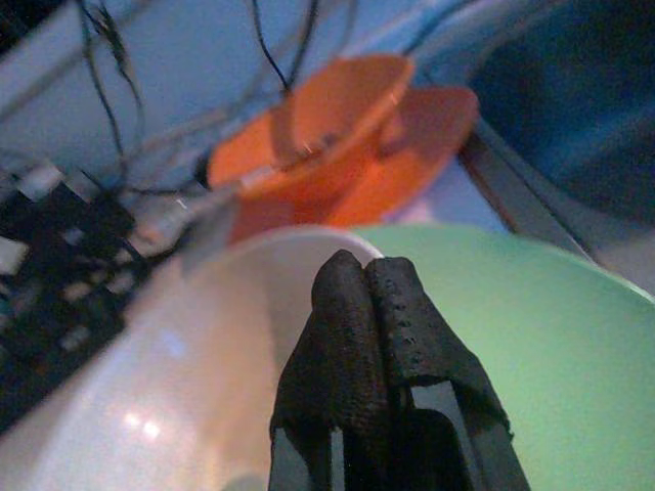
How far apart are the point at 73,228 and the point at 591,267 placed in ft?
1.739

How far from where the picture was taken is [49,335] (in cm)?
36.1

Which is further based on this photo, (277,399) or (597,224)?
(597,224)

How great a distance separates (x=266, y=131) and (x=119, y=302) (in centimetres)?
21.6

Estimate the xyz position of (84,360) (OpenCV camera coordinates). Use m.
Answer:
(-0.216, 0.100, 0.364)

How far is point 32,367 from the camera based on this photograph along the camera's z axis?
35.9 centimetres

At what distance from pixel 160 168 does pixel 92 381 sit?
41.5 centimetres

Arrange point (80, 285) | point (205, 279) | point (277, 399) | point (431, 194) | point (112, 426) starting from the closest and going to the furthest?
point (277, 399) → point (112, 426) → point (205, 279) → point (431, 194) → point (80, 285)

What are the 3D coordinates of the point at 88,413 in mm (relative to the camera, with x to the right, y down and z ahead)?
(-103, 72, 177)

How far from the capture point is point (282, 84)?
47.8 cm

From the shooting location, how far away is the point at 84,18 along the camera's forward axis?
42.0 cm

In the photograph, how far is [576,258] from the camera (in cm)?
17.4

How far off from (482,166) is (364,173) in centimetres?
8.9

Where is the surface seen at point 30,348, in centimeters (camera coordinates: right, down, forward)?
(-25.8, 8.7, 35.6)

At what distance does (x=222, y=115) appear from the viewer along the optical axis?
50.5 cm

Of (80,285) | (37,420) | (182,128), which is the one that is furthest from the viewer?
(182,128)

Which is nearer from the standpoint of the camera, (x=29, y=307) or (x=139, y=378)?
(x=139, y=378)

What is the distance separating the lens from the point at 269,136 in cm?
38.5

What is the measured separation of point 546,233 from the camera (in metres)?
0.202

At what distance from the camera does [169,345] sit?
201mm

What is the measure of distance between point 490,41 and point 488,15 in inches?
2.34

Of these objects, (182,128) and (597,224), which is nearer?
(597,224)

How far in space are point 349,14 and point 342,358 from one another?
486 mm
